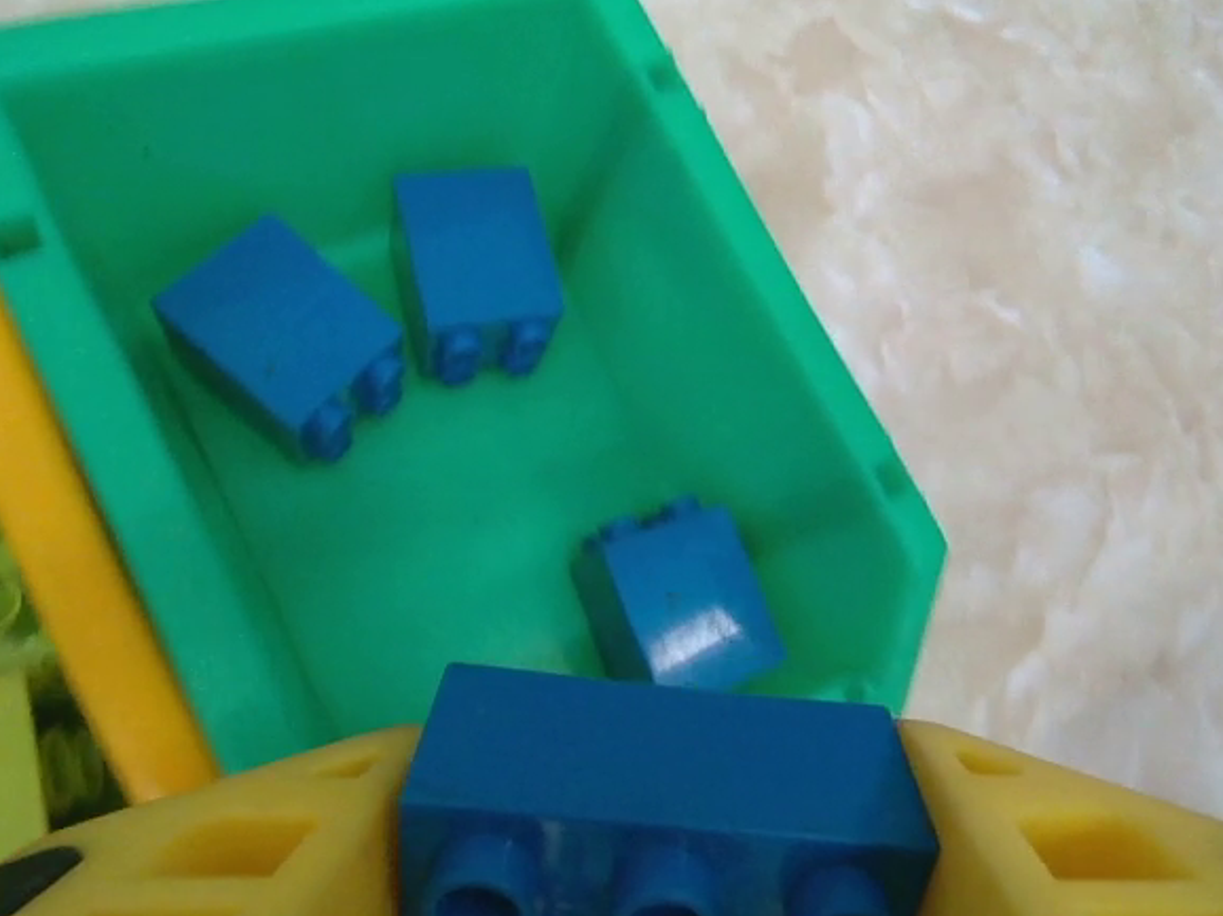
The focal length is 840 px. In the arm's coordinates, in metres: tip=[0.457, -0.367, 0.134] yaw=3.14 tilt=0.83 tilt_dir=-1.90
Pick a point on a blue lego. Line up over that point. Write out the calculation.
Blue lego: pixel (595, 821)
Where the gripper would land: (657, 767)
Gap right in the image ≈ -0.013 m
Gap up in the image ≈ -0.004 m
Image right, in the arm's axes = (cos(yaw), sin(yaw)) = (cos(3.14), sin(3.14)) = (-1.000, 0.002)
Image up, in the arm's axes = (-sin(yaw), cos(yaw)) = (-0.002, -1.000)
Move = gap right × image right + gap up × image up = -0.013 × (-1.000, 0.002) + (-0.004) × (-0.002, -1.000) = (0.013, 0.004) m
New position = tip + move = (0.457, -0.367) + (0.013, 0.004) = (0.470, -0.363) m
Distance to move = √(0.013² + 0.004²) = 0.014 m
Lined up already (within 0.02 m)? 0.014 < 0.02, so yes
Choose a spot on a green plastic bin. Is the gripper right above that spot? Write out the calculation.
Green plastic bin: pixel (314, 595)
Where the gripper would land: (657, 767)
Gap right in the image ≈ -0.044 m
Gap up in the image ≈ 0.032 m
Image right, in the arm's axes = (cos(yaw), sin(yaw)) = (cos(3.14), sin(3.14)) = (-1.000, 0.002)
Image up, in the arm's axes = (-sin(yaw), cos(yaw)) = (-0.002, -1.000)
Move = gap right × image right + gap up × image up = -0.044 × (-1.000, 0.002) + 0.032 × (-0.002, -1.000) = (0.044, -0.032) m
New position = tip + move = (0.457, -0.367) + (0.044, -0.032) = (0.501, -0.399) m
Distance to move = √(0.044² + (-0.032)²) = 0.054 m
Lined up (within 0.02 m)? 0.054 ≥ 0.02, so no
